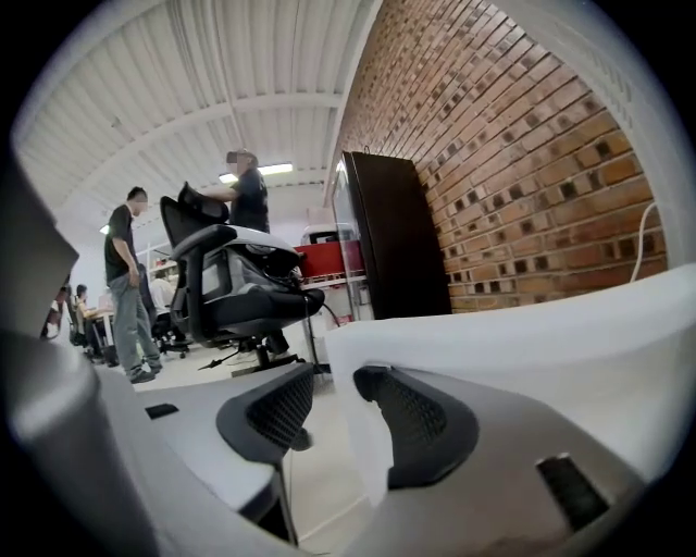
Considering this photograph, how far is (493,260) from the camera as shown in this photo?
1.651 ft

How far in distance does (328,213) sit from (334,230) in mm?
2118

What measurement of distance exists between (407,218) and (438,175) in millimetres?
274

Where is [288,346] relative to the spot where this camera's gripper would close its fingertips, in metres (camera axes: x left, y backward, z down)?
(0.257, -0.546, 0.223)

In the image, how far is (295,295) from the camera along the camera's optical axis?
501 millimetres

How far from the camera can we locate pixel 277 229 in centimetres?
316.4

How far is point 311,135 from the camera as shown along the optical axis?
2.049 m

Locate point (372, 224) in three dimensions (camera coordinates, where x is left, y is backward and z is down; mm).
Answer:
(-90, -647, -235)

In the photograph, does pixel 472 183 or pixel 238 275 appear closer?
pixel 238 275

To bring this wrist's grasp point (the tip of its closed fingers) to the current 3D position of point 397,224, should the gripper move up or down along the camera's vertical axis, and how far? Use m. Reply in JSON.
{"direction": "up", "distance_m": 0.304}

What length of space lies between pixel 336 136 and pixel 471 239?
7.555 ft

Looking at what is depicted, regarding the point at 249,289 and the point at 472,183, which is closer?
the point at 249,289

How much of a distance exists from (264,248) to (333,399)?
65.4cm

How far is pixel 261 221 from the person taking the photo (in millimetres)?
989

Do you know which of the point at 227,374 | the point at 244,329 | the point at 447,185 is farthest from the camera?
the point at 227,374

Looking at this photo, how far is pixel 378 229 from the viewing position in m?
0.653

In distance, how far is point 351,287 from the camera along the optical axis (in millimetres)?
892

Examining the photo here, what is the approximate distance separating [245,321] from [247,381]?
379mm

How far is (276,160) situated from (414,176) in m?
2.833

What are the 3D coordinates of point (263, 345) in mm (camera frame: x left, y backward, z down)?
(384, -651, 281)

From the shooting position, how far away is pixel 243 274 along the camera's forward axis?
17.28 inches

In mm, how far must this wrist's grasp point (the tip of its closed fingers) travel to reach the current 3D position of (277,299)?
349

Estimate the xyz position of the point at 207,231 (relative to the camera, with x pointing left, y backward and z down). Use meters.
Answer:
(0.354, -0.320, -0.126)

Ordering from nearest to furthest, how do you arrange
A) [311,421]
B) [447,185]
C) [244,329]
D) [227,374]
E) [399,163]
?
[244,329] < [311,421] < [447,185] < [399,163] < [227,374]

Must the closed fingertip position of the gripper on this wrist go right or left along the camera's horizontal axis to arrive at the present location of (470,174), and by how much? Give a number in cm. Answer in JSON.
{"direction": "right", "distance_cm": 48.4}

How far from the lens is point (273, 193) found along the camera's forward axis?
3.009 meters

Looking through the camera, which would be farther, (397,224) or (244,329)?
(397,224)
